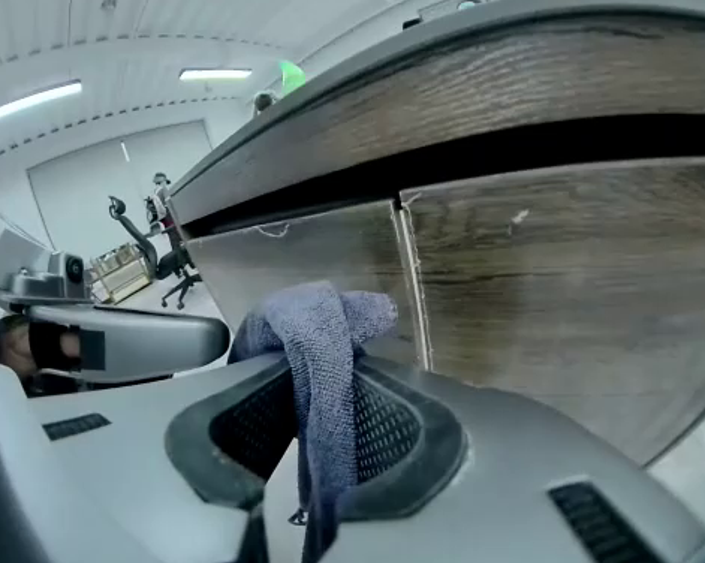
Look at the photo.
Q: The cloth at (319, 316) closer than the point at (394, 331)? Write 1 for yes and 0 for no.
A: 1
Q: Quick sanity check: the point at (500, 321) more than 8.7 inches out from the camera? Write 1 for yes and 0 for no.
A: 0
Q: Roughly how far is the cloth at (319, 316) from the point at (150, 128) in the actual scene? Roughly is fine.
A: 496 centimeters.
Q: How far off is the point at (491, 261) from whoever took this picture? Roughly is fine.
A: 14 centimeters.
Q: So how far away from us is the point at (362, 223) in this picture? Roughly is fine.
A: 17 centimeters.
